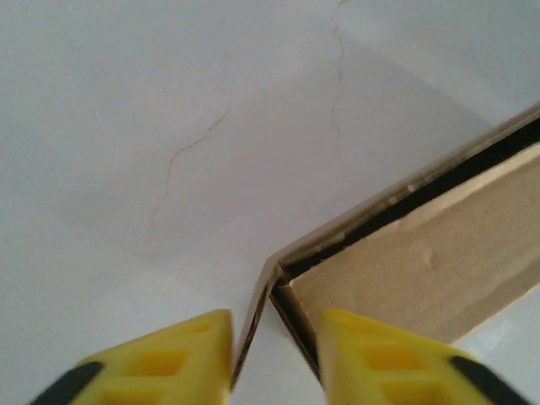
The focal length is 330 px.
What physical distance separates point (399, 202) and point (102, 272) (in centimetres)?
26.3

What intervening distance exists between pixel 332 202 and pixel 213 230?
108 mm

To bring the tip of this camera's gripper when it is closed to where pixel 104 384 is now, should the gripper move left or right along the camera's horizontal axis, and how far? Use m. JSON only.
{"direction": "left", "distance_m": 0.031}

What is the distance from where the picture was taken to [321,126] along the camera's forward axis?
0.319 metres

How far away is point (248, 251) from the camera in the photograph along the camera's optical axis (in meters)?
0.281

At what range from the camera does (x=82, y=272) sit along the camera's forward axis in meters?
0.273

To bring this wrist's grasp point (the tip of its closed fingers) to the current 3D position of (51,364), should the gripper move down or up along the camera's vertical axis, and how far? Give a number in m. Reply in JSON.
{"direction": "down", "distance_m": 0.089}

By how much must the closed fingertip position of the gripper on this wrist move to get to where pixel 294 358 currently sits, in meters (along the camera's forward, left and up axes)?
(0.164, -0.017, -0.087)

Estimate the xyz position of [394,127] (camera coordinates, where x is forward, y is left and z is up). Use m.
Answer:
(0.321, -0.120, 0.072)

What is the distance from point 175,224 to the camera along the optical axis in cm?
28.7

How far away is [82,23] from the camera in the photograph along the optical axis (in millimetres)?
348

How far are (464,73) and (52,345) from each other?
0.453 meters

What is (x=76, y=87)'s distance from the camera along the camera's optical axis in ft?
1.064

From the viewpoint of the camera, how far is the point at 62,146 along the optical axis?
30.5 centimetres

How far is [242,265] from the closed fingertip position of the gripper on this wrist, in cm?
18.7

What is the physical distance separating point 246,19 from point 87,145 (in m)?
0.210

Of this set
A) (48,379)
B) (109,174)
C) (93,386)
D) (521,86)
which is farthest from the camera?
(521,86)

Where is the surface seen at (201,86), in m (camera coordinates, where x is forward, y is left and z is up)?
(0.328, 0.069, 0.115)

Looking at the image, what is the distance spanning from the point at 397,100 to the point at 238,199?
188mm

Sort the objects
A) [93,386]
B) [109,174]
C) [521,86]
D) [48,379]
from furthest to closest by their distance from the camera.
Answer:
[521,86], [109,174], [48,379], [93,386]

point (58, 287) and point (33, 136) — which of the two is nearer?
point (58, 287)

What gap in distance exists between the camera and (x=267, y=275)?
0.898 feet

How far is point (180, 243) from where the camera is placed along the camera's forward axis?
11.09 inches

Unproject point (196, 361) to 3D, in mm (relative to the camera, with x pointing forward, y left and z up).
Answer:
(68, 15, -33)

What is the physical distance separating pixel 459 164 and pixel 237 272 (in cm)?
22.8

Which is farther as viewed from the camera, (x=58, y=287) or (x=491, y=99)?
(x=491, y=99)

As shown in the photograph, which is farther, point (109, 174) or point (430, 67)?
point (430, 67)
